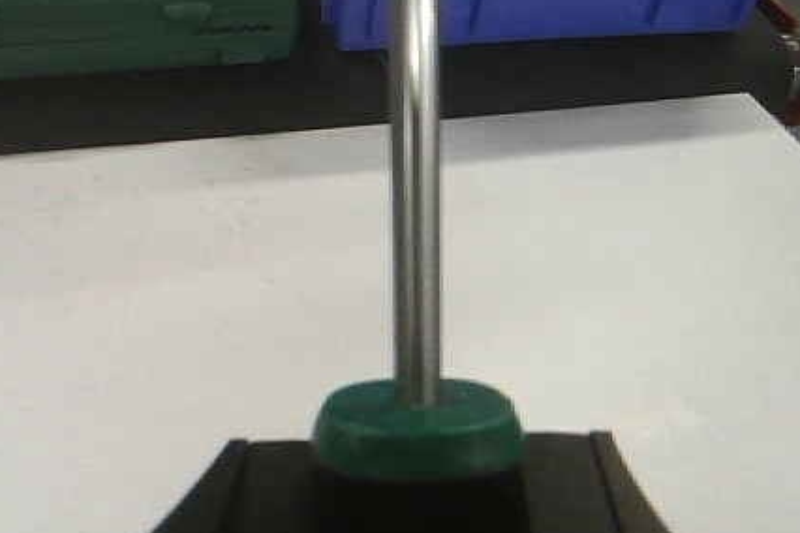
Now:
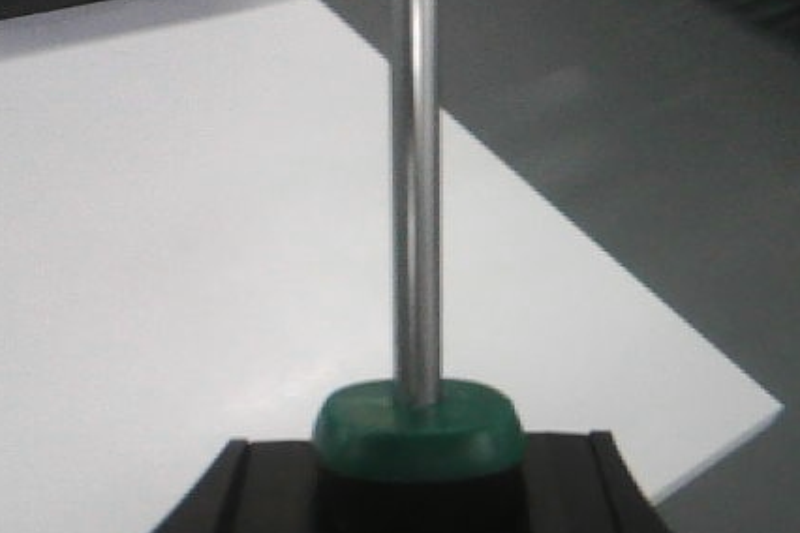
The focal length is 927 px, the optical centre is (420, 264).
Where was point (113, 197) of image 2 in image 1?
[606, 321]
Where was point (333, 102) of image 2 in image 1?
out of view
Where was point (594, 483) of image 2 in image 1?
on the gripper
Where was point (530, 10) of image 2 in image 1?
out of view
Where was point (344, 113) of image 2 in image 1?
out of view
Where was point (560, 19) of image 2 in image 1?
out of view
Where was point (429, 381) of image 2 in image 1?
on the gripper
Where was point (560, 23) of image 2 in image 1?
out of view
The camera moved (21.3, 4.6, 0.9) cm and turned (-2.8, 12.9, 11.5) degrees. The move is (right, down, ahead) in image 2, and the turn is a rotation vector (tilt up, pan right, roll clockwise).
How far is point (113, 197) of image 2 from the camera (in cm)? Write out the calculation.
Match in image 1: (606, 321)
Lens distortion: small
With the camera's turn undone = (606, 321) rotated by (2.8, -12.9, -11.5) degrees = (399, 258)
Disparity in x = 399 - 113 = 286 px
Pixels from centre = 399 - 420 = -21 px
Depth = (focal length · move right - pixels from centre · move ahead) / disparity = (927 · 21.3 - (-21) · 0.9) / 286 = (19745.1 - (-18.9)) / 286 = 19764 / 286 = 69.1 cm
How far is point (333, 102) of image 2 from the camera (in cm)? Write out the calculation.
Match in image 1: out of view, so can't triangulate
Estimated depth ≈ 83.0 cm
